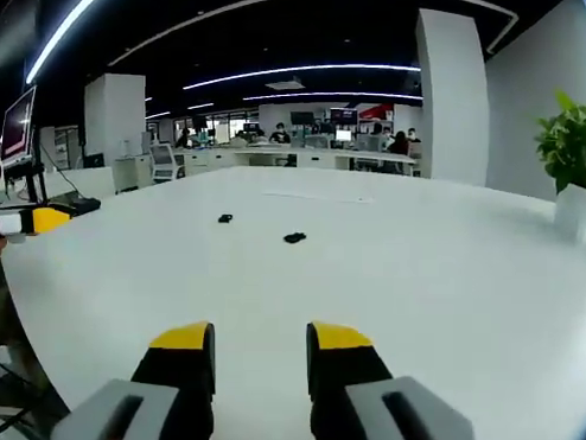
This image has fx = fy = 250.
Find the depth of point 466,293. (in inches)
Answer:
8.6 inches.
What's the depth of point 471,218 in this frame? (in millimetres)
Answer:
464 millimetres.
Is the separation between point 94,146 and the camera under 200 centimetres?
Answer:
No.
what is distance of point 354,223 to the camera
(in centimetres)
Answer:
43.0 centimetres.
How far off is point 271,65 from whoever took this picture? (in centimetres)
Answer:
436.9 centimetres.
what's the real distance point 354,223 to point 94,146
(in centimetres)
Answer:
549.7 centimetres.
